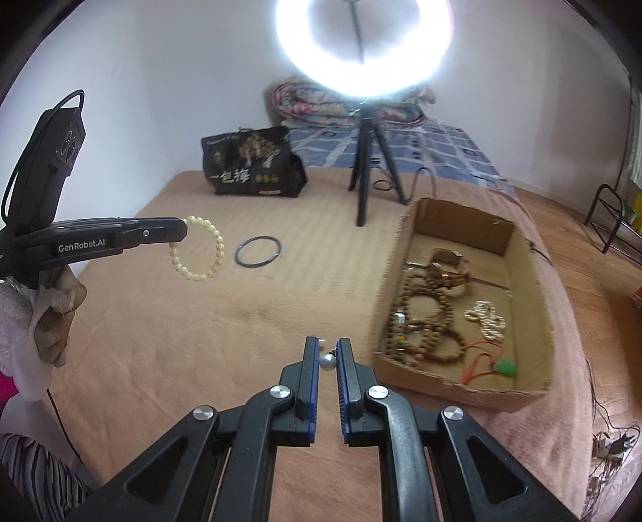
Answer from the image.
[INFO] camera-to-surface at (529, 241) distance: 32.6 cm
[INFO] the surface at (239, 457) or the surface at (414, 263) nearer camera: The surface at (239, 457)
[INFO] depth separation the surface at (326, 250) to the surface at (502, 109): 59.2 cm
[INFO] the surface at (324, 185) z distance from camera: 50.6 cm
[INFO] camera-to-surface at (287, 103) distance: 94.8 cm
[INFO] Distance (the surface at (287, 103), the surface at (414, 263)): 107.3 cm
